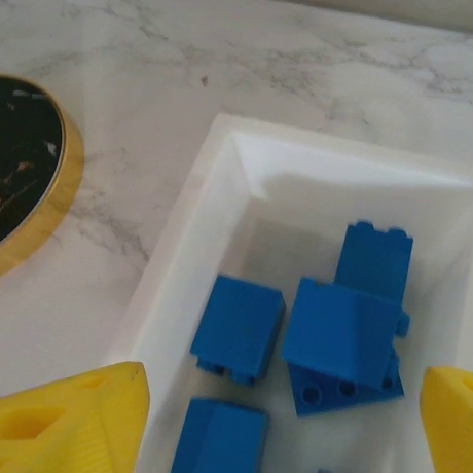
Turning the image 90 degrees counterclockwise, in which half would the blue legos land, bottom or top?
top

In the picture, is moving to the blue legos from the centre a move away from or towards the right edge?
towards

